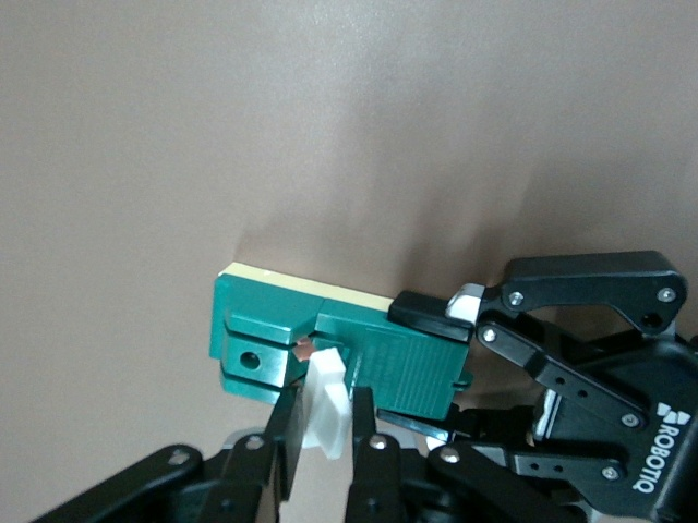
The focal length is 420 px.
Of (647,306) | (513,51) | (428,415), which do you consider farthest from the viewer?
(428,415)

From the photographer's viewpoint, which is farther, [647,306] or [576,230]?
[576,230]

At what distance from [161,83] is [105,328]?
0.457ft

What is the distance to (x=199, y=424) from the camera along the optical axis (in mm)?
250

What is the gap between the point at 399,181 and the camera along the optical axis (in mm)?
189

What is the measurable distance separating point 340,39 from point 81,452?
0.29 meters

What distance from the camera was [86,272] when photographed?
22.9cm

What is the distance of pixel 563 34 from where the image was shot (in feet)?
0.53

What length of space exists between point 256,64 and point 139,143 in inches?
2.76

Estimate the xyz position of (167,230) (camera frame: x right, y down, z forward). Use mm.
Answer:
(-94, -17, 213)

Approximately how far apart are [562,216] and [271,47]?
0.14m

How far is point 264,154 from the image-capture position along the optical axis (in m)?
0.19

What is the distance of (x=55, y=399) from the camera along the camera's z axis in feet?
0.86

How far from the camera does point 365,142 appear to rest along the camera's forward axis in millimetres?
186

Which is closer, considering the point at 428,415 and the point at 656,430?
the point at 656,430

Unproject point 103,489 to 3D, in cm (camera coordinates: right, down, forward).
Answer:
(-5.9, 5.3, 9.8)

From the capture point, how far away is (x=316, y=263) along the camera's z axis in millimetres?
206
